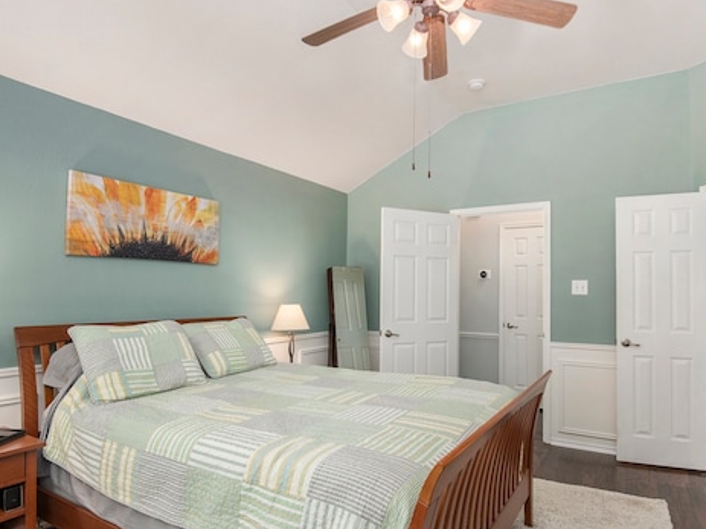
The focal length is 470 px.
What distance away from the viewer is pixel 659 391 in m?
3.41

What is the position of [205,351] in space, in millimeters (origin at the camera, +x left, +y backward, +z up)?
(906, -2945, -537)

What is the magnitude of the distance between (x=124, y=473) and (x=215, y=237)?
208 cm

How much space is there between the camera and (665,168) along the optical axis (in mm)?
3630

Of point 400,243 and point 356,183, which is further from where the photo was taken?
point 356,183

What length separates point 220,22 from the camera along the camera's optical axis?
9.10 ft

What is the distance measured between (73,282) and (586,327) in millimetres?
3733

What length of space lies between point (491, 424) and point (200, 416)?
1.20m

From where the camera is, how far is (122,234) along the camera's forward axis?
306 cm

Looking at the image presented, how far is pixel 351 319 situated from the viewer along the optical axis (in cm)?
474

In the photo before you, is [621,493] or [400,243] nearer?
[621,493]

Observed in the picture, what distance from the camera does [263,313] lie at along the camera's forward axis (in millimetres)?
4119

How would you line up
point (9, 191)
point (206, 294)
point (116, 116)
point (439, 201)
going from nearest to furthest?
point (9, 191) → point (116, 116) → point (206, 294) → point (439, 201)

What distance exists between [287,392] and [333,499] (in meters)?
1.16

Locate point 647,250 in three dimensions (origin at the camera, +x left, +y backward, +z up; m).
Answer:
(-2.22, -3.45, 0.10)

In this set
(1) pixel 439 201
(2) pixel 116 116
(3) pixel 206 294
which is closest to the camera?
(2) pixel 116 116

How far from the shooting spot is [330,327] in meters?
4.80

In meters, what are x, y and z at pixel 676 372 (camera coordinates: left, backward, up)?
(-2.39, -3.36, -0.80)

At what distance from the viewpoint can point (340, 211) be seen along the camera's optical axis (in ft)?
16.8

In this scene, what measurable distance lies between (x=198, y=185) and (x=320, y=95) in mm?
1151

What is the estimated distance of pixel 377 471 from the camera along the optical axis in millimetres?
1415

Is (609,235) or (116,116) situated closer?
(116,116)

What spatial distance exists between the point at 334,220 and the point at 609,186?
260cm
